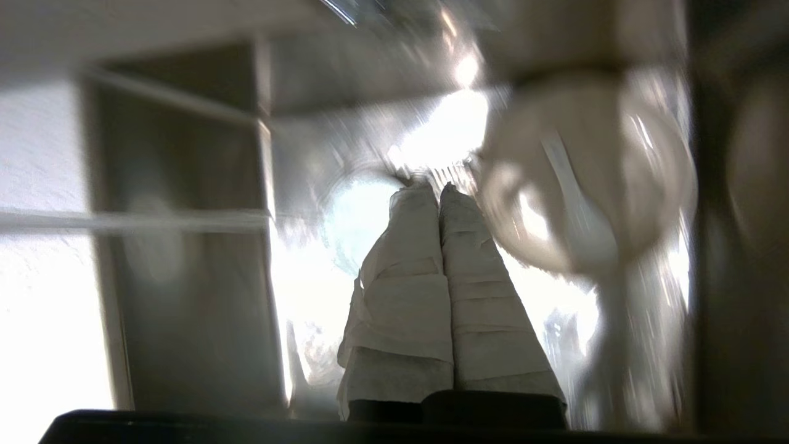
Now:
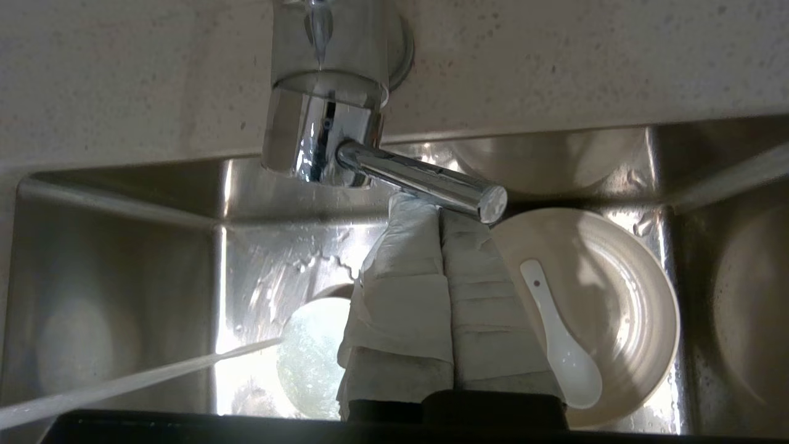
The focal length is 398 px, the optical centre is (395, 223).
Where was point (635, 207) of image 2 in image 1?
[659, 74]
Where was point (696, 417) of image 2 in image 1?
[702, 273]
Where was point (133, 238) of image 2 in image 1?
[187, 130]
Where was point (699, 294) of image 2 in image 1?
[717, 155]
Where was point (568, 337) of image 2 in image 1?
[585, 204]
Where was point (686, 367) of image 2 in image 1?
[697, 225]
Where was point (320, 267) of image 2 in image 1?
[354, 156]
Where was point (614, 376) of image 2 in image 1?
[628, 239]
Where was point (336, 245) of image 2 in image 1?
[368, 133]
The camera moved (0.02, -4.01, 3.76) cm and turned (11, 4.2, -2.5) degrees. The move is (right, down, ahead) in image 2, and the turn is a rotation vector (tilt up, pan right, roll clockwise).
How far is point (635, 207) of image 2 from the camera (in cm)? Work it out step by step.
In image 1: (659, 74)
Lens distortion: small
Without the rotation = (659, 74) rotated by (-11, -4.2, 2.5) degrees = (612, 170)
Shift in y = 170 - 207 = -37 px
Pixels from centre = 170 - 223 = -53 px
Depth = (focal length × move down - pixels from centre × move ahead) / shift = (398 × (-4.01) - (-53) × 3.76) / (-37) = (-1595.98 - (-199.28)) / (-37) = -1396.7 / (-37) = 37.7 cm
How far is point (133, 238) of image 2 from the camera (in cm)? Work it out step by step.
In image 1: (187, 130)
Lens distortion: small
Without the rotation = (187, 130) rotated by (-11, -4.2, 2.5) degrees = (158, 196)
Shift in y = 196 - 238 = -42 px
Pixels from centre = 196 - 223 = -27 px
Depth = (focal length × move down - pixels from centre × move ahead) / shift = (398 × (-4.01) - (-27) × 3.76) / (-42) = (-1595.98 - (-101.52)) / (-42) = -1494.46 / (-42) = 35.6 cm
